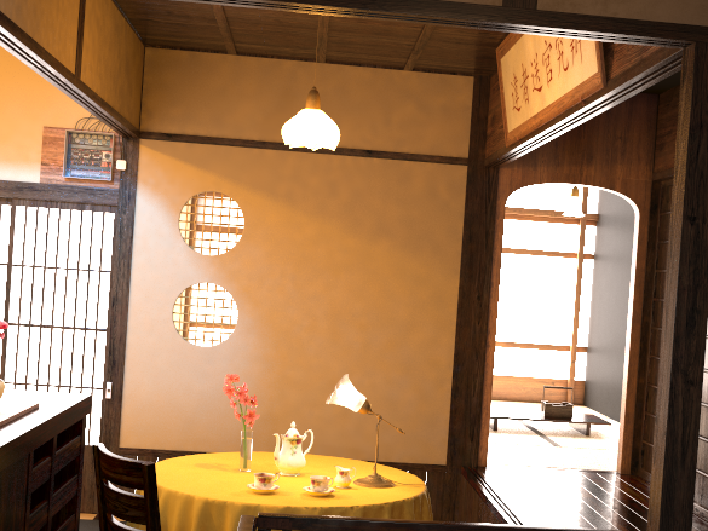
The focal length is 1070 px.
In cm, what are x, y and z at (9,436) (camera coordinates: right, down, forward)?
(-128, 63, 403)

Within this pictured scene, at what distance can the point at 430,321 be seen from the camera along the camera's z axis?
280 inches

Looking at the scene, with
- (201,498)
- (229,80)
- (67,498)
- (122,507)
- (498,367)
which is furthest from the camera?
(498,367)

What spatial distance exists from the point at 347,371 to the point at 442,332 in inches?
26.8

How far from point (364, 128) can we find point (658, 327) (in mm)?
2342

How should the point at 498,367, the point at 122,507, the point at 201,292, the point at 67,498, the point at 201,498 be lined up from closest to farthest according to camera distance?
1. the point at 122,507
2. the point at 201,498
3. the point at 67,498
4. the point at 498,367
5. the point at 201,292

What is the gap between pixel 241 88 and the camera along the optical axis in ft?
23.2

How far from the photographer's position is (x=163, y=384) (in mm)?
7023

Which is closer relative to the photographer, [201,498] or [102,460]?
[102,460]

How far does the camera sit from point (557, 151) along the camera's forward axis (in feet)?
23.5

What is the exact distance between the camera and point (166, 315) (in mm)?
7026

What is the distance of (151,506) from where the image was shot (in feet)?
12.3

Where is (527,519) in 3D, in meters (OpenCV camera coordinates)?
(0.91, 1.34, 5.57)

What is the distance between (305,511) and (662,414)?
170 cm

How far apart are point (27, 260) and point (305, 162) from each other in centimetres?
301

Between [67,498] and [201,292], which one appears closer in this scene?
[67,498]

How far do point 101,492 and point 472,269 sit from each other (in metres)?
3.62

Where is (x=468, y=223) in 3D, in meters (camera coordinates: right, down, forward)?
(0.77, -0.28, 7.11)

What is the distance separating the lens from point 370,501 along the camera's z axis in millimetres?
4580

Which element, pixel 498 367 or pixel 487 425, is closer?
pixel 487 425

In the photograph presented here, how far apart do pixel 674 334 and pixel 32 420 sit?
104 inches

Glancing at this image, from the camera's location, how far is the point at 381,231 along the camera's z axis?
7.10 m

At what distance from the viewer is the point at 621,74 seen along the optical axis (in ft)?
13.2
